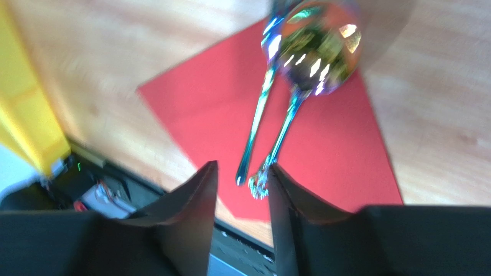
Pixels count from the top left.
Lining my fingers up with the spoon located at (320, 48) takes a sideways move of 3.7 centimeters right.
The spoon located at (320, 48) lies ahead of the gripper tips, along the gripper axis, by 2.3 centimeters.
